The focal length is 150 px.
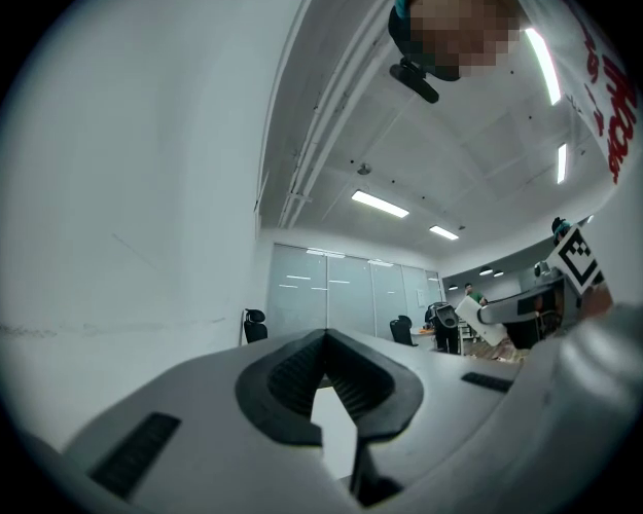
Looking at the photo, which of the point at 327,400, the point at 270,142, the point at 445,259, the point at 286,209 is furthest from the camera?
the point at 445,259

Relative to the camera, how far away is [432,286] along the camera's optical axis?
4193 mm

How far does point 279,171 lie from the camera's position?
2.567 m

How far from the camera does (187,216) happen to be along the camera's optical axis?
11.22 inches

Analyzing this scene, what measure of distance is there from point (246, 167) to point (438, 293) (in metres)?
5.693

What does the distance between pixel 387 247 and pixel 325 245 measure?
179.5 cm

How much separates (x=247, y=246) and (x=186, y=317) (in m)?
1.194

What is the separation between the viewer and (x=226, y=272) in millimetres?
757

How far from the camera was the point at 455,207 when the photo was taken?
11.443 ft

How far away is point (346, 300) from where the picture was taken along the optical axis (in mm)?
2901

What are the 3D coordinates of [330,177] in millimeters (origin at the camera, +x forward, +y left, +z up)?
(2757, -174, 1519)

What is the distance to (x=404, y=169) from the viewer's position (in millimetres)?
2624

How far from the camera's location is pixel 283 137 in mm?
1985

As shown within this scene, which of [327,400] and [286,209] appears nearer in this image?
[327,400]

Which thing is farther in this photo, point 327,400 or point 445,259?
point 445,259

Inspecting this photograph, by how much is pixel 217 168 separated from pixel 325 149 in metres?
1.427

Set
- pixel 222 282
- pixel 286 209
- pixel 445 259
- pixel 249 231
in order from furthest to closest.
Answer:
1. pixel 445 259
2. pixel 286 209
3. pixel 249 231
4. pixel 222 282

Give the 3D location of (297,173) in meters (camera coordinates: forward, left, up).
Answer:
(1.734, 0.287, 1.016)

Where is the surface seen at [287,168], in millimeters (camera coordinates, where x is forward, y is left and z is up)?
(2526, 608, 1596)

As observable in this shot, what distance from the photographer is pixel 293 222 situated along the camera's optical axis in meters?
2.724

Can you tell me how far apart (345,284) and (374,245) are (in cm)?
138.5

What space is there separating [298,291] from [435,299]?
13.838 ft

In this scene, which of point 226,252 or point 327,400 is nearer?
point 327,400
